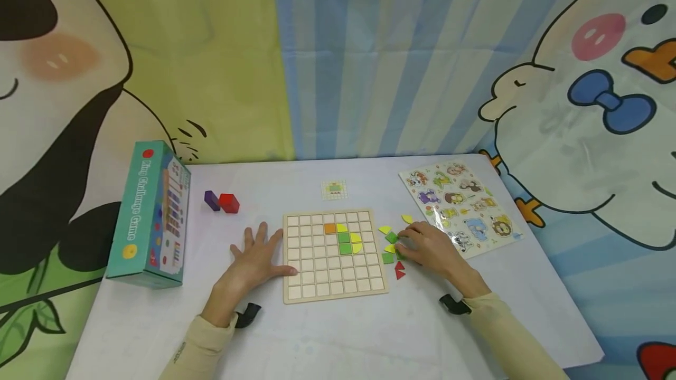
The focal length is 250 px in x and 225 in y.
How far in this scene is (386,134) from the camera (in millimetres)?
688

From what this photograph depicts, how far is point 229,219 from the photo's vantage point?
59.3cm

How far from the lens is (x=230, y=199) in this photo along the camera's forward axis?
0.575 m

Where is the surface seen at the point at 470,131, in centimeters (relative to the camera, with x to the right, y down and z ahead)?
(37.7, -18.9, 71.6)

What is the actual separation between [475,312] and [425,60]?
0.557 metres

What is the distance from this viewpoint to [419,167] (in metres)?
0.737

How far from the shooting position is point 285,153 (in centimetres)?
70.0

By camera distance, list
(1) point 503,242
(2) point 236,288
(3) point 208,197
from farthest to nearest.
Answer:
(1) point 503,242, (3) point 208,197, (2) point 236,288

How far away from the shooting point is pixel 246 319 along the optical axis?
43.4 centimetres

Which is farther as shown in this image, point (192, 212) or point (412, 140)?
point (412, 140)

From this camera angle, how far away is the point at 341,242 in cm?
58.3

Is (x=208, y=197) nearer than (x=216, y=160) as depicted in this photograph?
Yes

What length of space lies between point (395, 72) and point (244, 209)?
0.493 m

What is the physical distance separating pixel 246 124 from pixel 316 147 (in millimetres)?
189

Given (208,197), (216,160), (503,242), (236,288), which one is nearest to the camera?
(236,288)

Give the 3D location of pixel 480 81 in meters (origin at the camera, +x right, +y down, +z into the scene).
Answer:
(0.324, -0.280, 0.572)

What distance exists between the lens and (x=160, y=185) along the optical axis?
1.578 feet

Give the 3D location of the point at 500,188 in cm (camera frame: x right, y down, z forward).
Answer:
(46.5, -0.8, 71.9)

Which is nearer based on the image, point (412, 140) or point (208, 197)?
point (208, 197)

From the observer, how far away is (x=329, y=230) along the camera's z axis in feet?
1.950

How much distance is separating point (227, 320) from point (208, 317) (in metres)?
0.028

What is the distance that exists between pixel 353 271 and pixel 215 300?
0.275 meters

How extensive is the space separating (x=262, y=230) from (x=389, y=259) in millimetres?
297
